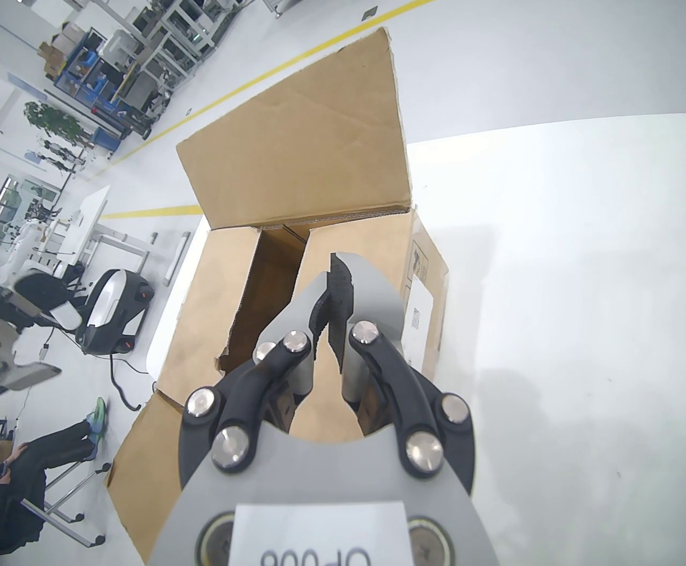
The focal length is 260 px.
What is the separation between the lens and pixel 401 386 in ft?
0.23

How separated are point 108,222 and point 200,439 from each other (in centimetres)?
443.9

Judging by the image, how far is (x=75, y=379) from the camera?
2.30m

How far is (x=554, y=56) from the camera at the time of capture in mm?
955

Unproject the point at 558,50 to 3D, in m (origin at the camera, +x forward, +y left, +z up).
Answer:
(0.955, -0.949, 0.944)

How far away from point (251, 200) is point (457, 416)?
0.963 feet

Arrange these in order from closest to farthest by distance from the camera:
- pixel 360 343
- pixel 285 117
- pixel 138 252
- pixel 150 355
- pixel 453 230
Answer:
pixel 360 343
pixel 285 117
pixel 453 230
pixel 150 355
pixel 138 252

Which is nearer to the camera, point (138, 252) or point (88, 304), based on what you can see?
point (88, 304)

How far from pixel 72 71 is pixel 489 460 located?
569.0cm

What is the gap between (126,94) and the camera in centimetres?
348.1

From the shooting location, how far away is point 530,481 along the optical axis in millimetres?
220

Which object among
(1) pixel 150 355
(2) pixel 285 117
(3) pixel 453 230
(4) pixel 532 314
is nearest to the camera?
(2) pixel 285 117

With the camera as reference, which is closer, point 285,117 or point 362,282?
point 362,282

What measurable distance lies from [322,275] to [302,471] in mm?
80

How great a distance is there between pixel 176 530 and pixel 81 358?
3465 millimetres

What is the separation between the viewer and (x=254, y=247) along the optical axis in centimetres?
30.3

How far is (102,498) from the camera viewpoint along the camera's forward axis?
1.62 metres

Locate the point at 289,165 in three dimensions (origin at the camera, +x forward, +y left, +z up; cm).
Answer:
(24.3, 4.4, 10.2)

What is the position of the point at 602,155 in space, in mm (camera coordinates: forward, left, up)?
(265, -308, 135)

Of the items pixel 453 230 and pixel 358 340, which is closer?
pixel 358 340

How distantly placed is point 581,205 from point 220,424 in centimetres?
38.2

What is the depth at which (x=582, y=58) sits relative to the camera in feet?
2.93

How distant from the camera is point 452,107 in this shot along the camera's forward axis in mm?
1142
